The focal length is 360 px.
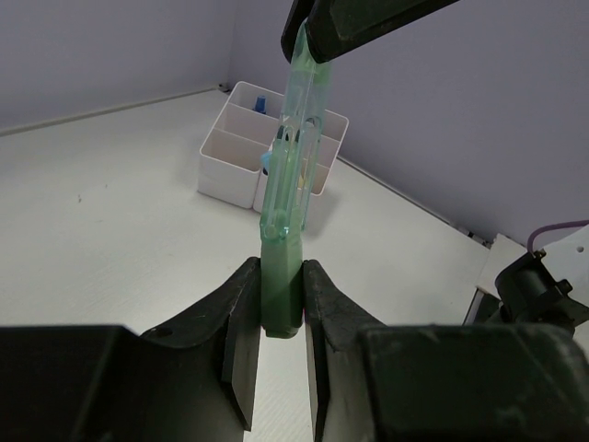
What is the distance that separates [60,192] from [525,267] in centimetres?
59.0

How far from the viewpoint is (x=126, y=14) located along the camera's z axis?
619 millimetres

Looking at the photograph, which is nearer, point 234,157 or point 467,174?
point 234,157

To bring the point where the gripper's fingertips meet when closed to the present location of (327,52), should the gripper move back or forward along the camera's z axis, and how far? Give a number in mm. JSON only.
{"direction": "back", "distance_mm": 23}

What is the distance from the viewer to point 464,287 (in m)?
0.56

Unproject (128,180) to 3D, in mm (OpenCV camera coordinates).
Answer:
(-254, -69, 538)

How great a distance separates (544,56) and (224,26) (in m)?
0.63

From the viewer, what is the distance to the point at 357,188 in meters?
0.69

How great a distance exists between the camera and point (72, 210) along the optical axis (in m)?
0.47

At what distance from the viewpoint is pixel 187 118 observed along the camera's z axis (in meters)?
0.72

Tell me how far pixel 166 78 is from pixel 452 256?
67.0cm

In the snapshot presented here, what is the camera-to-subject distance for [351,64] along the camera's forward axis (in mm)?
714

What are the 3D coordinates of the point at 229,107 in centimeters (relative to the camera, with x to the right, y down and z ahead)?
(-10.6, -18.6, 56.4)

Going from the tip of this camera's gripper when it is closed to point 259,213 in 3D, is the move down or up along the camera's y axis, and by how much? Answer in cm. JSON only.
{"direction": "up", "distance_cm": 3.6}

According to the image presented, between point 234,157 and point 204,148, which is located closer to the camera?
point 204,148

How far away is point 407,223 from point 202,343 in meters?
0.62

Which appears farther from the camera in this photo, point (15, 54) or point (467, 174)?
point (467, 174)

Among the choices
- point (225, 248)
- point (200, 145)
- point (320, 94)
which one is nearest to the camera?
point (320, 94)

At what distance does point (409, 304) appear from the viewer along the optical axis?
498mm

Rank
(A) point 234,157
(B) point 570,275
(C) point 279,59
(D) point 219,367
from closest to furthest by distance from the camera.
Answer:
(D) point 219,367 → (B) point 570,275 → (A) point 234,157 → (C) point 279,59

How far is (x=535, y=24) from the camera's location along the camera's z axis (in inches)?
20.90

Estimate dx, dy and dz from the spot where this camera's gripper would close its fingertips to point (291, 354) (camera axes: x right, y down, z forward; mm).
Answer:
(-1, 125, 246)

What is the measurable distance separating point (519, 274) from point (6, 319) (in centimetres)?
53.4

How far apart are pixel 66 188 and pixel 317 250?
1.181 feet

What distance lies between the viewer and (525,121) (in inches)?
23.22

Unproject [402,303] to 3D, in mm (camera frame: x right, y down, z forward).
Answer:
(146, 107, 496)

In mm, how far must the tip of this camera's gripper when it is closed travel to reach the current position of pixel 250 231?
379
